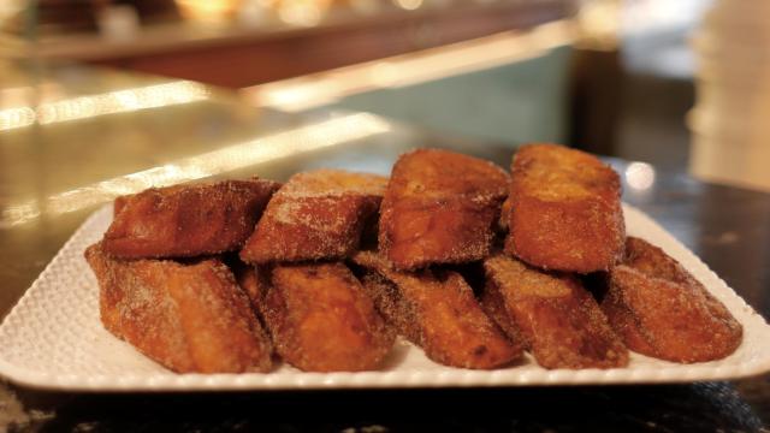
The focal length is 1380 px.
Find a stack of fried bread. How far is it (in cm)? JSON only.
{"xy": [403, 270], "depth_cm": 58.6}
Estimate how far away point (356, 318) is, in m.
0.56
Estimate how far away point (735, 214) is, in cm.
83.6
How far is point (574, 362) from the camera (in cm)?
54.6
